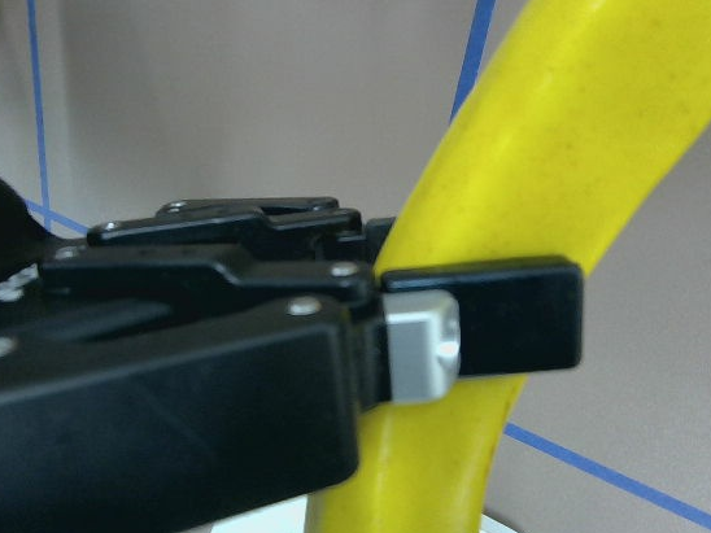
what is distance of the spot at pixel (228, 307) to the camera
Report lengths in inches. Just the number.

4.1

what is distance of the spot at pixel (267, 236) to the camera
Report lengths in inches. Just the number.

5.3

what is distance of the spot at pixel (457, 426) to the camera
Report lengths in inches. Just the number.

5.1

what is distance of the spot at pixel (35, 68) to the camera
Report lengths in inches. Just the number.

20.6

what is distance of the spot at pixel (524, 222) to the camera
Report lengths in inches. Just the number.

4.5

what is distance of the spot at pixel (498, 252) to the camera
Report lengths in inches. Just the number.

4.5

